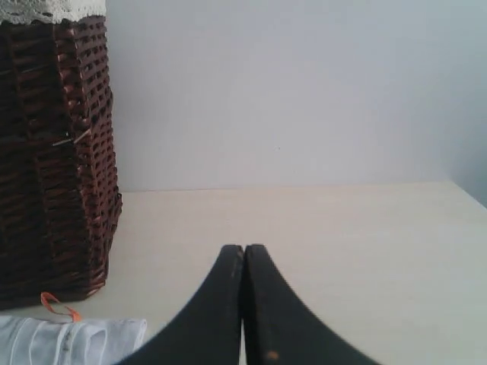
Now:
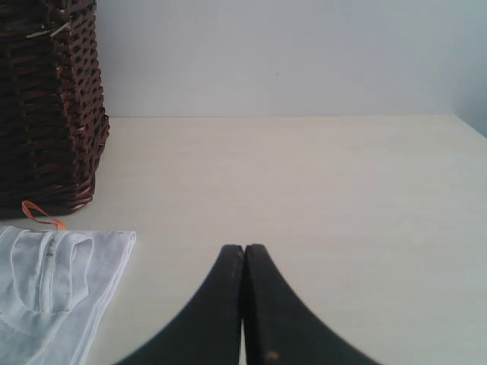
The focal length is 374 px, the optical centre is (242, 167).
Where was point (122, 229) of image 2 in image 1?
[134, 315]
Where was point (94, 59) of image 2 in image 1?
[110, 145]
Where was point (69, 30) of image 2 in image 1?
[90, 135]
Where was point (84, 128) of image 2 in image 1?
[100, 216]
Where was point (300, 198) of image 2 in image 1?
[308, 275]
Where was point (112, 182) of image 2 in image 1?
[125, 262]
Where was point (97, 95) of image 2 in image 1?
[111, 177]
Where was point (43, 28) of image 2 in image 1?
[67, 136]
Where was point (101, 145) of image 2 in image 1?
[114, 224]
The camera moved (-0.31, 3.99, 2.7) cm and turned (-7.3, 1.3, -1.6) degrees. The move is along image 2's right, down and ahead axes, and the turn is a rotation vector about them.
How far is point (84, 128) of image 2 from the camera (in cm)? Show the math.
In image 1: (100, 216)
Lens distortion: small
With the camera's turn undone = (100, 216) rotated by (7.3, -1.3, 1.6) degrees = (91, 164)
Disparity in y = 164 - 128 = 36 px
Pixels from centre = 164 - 167 = -3 px
Depth = (focal length × move down - pixels from centre × move ahead) / disparity = (374 × 3.99 - (-3) × 2.7) / 36 = (1492.26 - (-8.1)) / 36 = 1500.36 / 36 = 41.7 cm
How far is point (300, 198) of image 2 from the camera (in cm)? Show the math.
In image 1: (308, 275)
Lens distortion: small
With the camera's turn undone = (308, 275) rotated by (7.3, -1.3, 1.6) degrees = (295, 226)
Disparity in y = 226 - 198 = 28 px
Pixels from centre = 226 - 167 = 59 px
Depth = (focal length × move down - pixels from centre × move ahead) / disparity = (374 × 3.99 - 59 × 2.7) / 28 = (1492.26 - 159.3) / 28 = 1332.96 / 28 = 47.6 cm
